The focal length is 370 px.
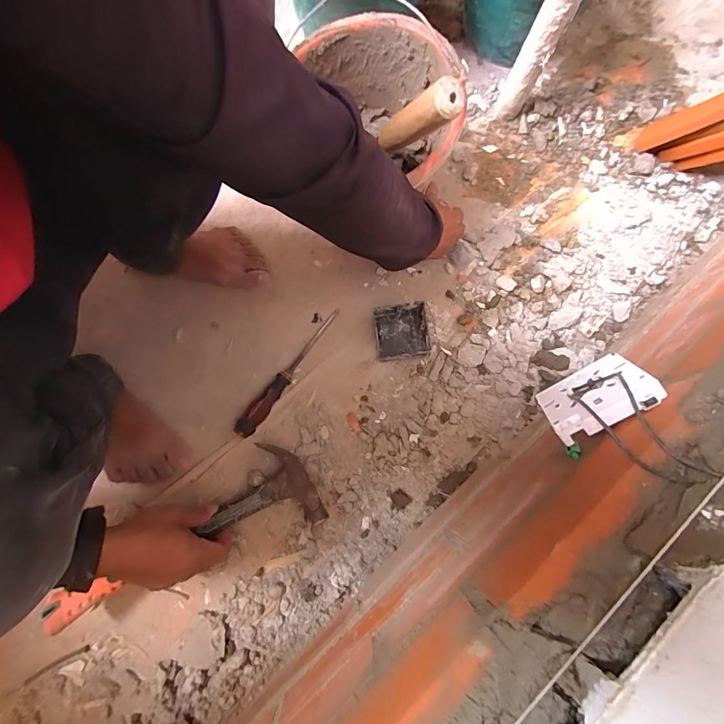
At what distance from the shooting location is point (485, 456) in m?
0.529

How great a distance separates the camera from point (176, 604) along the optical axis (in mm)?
471

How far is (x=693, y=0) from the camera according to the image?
0.766 m

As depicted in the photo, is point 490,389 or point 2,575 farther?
point 490,389

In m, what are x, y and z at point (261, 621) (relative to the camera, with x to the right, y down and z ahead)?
(-0.125, 0.324, 0.466)

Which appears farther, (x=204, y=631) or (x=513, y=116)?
(x=513, y=116)

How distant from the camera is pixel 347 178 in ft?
0.859

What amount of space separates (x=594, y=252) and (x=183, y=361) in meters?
0.673

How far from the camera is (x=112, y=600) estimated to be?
1.560 feet

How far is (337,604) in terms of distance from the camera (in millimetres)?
483

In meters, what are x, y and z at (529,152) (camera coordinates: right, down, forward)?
(0.296, -0.372, 0.662)

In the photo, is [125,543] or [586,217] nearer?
[125,543]

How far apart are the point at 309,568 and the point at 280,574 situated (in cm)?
3.8

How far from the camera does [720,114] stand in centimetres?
54.9

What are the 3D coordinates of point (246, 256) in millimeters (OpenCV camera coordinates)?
(-177, -161, 574)

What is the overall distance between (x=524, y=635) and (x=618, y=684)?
0.051m

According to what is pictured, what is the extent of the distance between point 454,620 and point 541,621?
0.200 ft

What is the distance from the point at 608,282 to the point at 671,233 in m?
0.152

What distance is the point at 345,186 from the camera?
0.873 feet

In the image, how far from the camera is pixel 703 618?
18.5 centimetres

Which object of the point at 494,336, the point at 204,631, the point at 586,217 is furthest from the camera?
the point at 586,217

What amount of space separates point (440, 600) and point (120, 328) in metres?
0.555

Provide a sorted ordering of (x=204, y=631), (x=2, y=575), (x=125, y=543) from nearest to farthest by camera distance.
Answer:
(x=2, y=575) → (x=125, y=543) → (x=204, y=631)
